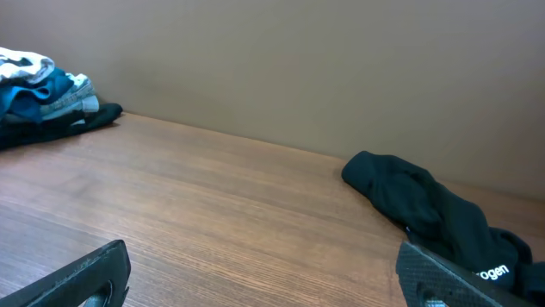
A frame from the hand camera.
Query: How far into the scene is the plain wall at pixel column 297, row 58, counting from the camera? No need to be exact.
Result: 56 cm.
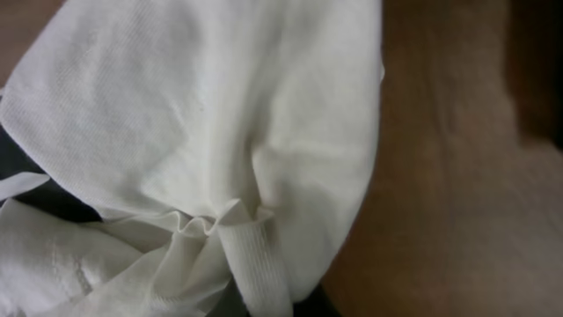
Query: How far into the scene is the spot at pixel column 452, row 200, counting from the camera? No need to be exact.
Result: 9 cm.
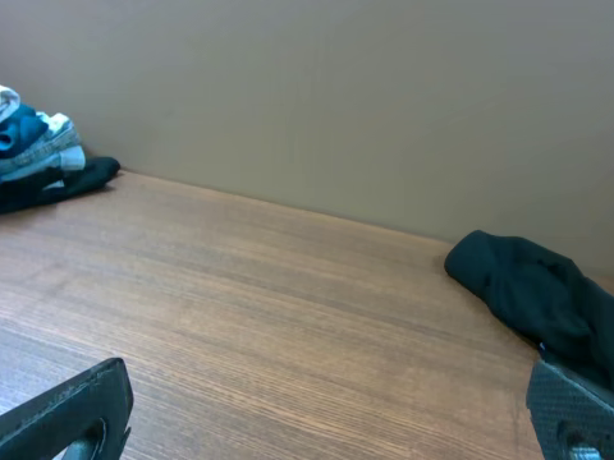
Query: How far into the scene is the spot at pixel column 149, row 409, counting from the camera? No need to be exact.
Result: 31 cm.
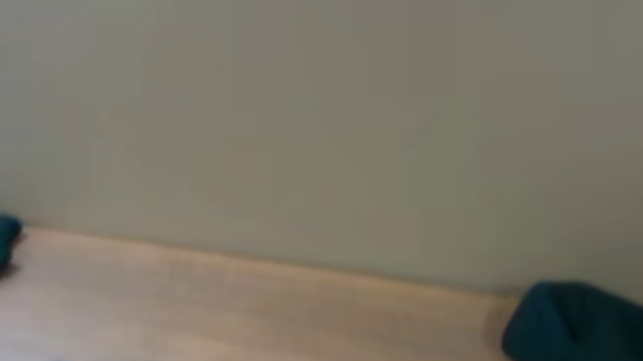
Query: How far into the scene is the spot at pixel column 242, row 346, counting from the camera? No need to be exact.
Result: 59 cm.
